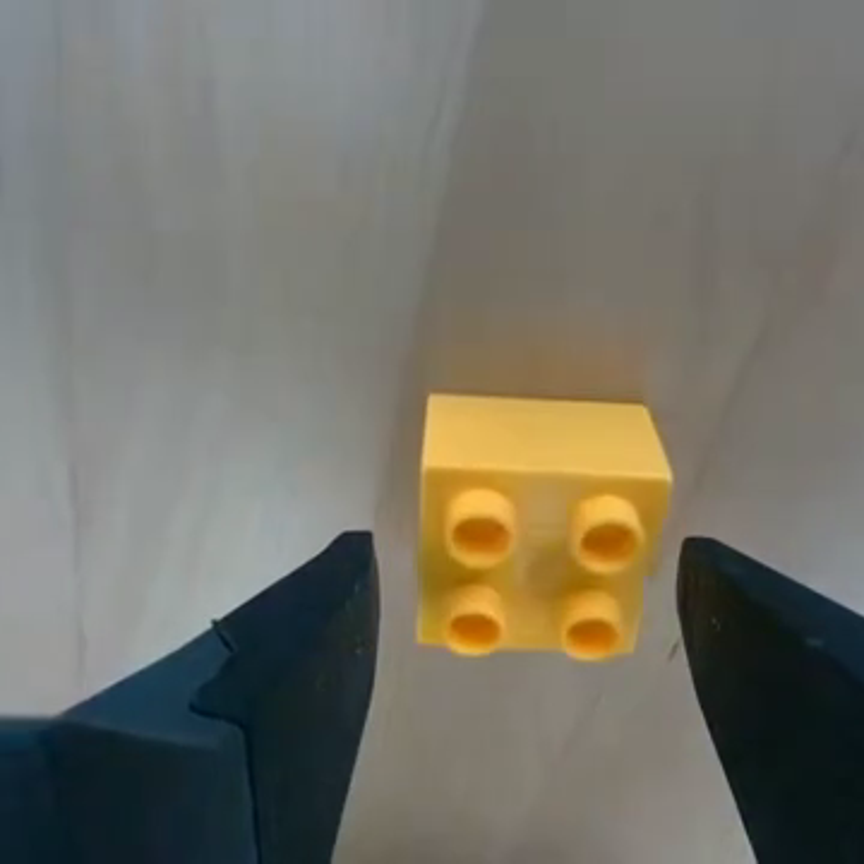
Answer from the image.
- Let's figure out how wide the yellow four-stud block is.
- 1.2 inches
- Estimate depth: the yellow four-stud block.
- 4.0 inches
